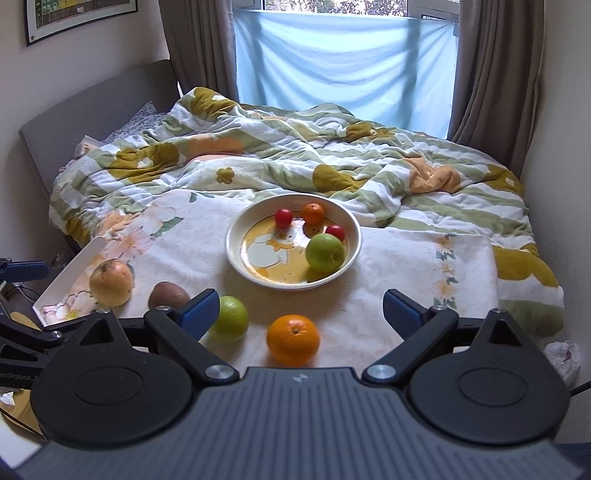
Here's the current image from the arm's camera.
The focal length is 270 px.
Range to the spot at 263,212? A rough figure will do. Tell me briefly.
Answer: 45 centimetres or so.
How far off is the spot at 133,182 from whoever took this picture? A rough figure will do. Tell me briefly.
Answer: Looks like 92 centimetres.
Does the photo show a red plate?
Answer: no
